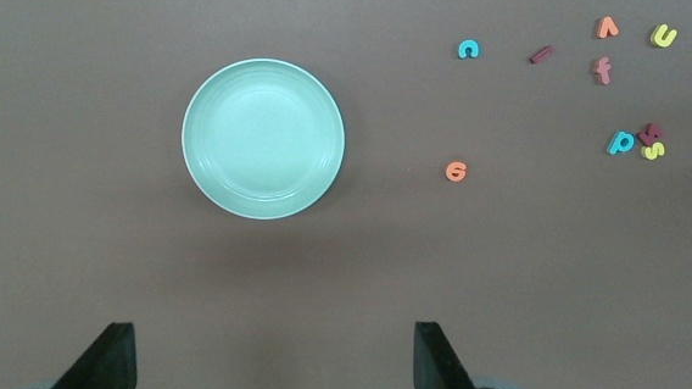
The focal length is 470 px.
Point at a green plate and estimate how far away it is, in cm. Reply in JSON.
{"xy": [262, 123], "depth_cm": 58.9}
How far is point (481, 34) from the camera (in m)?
0.578
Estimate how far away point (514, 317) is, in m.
0.651
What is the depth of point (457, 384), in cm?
11.4
